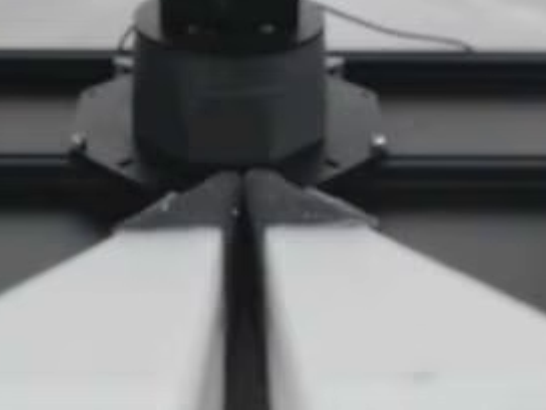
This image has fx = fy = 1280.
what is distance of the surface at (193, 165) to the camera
763 mm
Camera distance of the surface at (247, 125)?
752 mm
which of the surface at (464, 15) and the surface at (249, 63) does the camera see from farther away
the surface at (464, 15)
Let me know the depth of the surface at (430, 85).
925 mm
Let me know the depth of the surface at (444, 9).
949 mm
